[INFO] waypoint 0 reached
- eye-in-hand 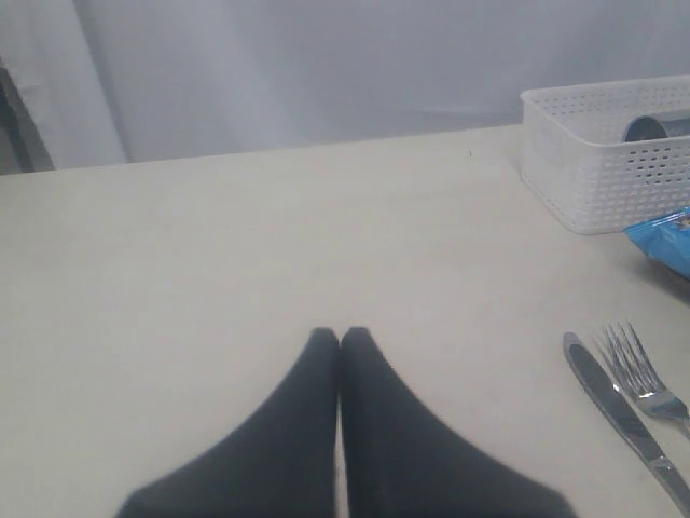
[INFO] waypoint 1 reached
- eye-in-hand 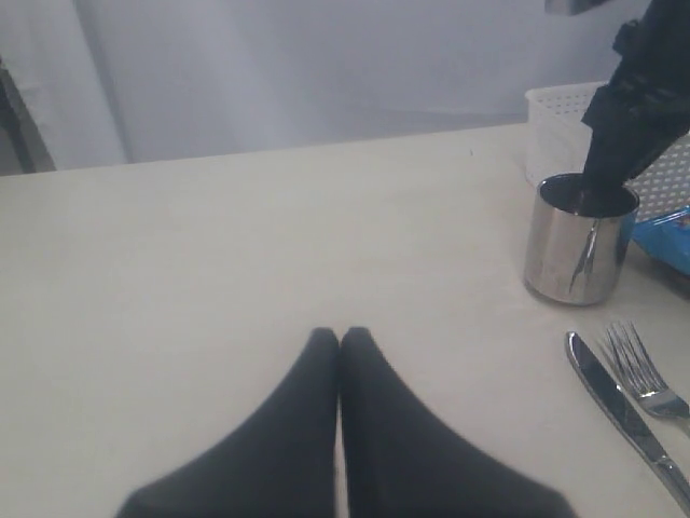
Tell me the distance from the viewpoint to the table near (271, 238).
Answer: 20.2 inches.
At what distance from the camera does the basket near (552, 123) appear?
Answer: 19.1 inches.
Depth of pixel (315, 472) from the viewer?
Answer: 2.5 inches.
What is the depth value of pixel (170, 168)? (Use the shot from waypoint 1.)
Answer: 26.6 inches.
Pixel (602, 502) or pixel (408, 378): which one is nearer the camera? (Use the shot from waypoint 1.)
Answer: Pixel (602, 502).
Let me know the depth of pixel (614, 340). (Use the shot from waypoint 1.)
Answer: 14.5 inches.
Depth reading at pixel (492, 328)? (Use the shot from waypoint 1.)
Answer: 15.2 inches.
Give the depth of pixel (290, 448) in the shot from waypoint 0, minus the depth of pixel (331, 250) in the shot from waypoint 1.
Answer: -16.5 inches.
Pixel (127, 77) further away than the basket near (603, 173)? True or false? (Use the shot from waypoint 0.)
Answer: True.
